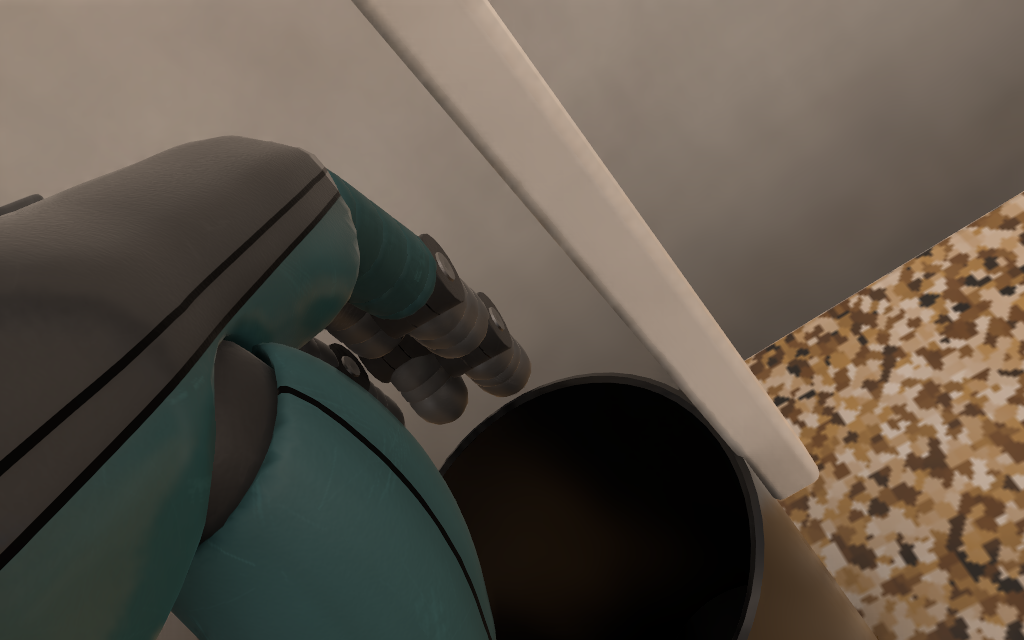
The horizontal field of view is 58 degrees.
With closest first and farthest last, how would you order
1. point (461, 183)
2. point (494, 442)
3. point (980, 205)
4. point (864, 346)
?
point (494, 442) < point (864, 346) < point (461, 183) < point (980, 205)

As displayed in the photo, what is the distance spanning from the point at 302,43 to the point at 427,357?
29.7cm

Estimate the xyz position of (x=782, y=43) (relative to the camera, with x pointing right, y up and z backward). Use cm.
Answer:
(15.8, 16.1, -53.4)

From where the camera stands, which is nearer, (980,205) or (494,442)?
(494,442)

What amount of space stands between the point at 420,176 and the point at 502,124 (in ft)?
1.444

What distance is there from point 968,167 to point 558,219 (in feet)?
2.076

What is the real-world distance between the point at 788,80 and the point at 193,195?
513mm

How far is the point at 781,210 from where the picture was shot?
0.628 m

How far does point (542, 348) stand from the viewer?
65.9 cm

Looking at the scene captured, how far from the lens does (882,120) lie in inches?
23.47

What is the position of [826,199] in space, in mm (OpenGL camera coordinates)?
(217, 83, -632)

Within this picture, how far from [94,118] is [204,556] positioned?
42.9 centimetres

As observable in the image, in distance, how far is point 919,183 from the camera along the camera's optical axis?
64.6 cm

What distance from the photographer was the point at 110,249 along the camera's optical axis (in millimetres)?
82

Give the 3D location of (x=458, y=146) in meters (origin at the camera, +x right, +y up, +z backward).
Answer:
(-0.031, 0.099, -0.523)

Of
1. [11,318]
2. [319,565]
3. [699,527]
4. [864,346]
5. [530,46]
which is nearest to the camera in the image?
[11,318]

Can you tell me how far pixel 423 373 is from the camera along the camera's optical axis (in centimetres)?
21.3

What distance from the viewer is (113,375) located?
0.071 metres

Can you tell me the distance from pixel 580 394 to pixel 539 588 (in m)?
0.058

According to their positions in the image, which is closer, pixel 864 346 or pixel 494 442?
pixel 494 442

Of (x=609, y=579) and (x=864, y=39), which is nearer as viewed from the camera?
(x=609, y=579)

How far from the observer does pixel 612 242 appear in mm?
114

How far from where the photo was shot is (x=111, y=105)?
1.487 ft
